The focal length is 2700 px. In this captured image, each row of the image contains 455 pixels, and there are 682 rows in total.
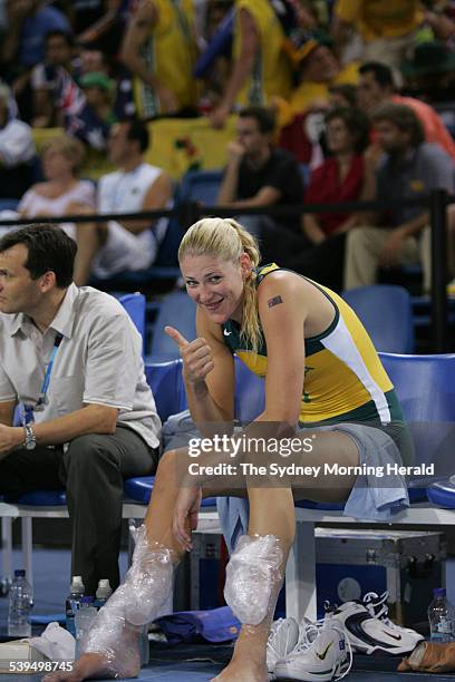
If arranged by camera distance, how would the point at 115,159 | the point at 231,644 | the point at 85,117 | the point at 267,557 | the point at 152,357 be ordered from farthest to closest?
the point at 85,117, the point at 115,159, the point at 152,357, the point at 231,644, the point at 267,557

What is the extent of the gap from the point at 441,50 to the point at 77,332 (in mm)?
7656

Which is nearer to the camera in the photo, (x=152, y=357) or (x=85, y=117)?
(x=152, y=357)

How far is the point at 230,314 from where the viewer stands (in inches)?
285

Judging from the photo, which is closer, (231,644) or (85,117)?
(231,644)

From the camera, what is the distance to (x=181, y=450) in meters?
7.05

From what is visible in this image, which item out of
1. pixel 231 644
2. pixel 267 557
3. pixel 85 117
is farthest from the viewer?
pixel 85 117

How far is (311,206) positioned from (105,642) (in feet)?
17.0

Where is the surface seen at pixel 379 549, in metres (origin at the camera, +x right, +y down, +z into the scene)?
(0.46, 0.64, 8.22)

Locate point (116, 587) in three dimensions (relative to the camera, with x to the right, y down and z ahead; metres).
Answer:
(-0.32, 0.71, 7.71)

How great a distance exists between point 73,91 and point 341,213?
16.3 ft

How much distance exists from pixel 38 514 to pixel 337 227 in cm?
542

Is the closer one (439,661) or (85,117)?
(439,661)

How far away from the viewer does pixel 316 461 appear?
7.02 meters

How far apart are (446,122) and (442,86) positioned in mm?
400

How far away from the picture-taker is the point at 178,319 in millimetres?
11945

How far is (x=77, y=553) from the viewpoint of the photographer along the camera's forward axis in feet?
24.9

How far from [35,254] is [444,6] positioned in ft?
26.3

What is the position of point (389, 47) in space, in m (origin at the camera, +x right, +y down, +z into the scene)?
(0.98, -1.77, 16.28)

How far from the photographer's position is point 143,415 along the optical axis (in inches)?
336

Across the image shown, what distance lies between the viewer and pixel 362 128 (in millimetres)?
13555

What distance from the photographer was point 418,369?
817cm

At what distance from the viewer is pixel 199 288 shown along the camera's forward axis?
280 inches
